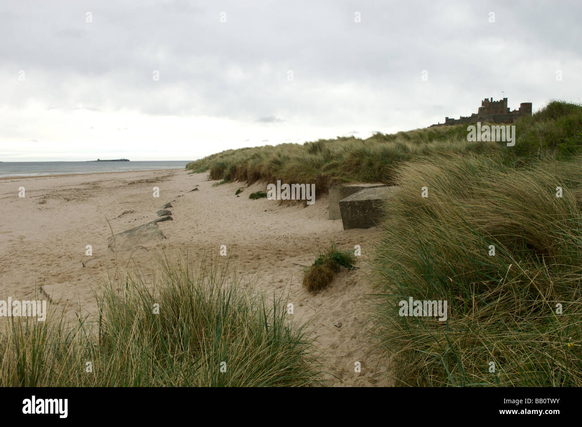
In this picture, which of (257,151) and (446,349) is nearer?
(446,349)

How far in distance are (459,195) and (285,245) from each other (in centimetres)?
364

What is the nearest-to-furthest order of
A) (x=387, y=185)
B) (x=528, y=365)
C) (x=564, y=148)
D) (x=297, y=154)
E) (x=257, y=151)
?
1. (x=528, y=365)
2. (x=564, y=148)
3. (x=387, y=185)
4. (x=297, y=154)
5. (x=257, y=151)

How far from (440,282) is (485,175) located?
8.88ft

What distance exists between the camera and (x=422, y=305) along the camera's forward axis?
305 centimetres

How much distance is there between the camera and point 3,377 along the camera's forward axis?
1.89m

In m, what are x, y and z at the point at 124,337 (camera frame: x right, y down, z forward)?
(-1.27, 0.95, 2.64)

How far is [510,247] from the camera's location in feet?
10.7

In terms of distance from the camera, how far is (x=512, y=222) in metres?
3.31

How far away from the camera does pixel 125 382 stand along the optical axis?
2.14 meters

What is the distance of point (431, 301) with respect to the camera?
298 cm

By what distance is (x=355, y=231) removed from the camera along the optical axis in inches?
286

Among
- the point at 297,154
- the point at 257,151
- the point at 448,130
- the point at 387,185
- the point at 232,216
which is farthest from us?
the point at 257,151

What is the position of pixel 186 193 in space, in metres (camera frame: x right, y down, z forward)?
(-5.54, -1.08, 18.23)

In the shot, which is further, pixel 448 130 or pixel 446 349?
pixel 448 130

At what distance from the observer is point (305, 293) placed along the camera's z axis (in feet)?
16.2

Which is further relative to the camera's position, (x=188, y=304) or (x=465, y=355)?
(x=188, y=304)

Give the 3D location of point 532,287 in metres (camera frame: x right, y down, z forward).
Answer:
(1.94, 0.59, 2.78)

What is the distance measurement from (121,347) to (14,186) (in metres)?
29.8

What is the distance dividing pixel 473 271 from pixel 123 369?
283cm

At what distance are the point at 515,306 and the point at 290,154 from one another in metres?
12.8

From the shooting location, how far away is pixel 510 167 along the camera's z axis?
18.0ft

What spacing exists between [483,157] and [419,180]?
2.00 m
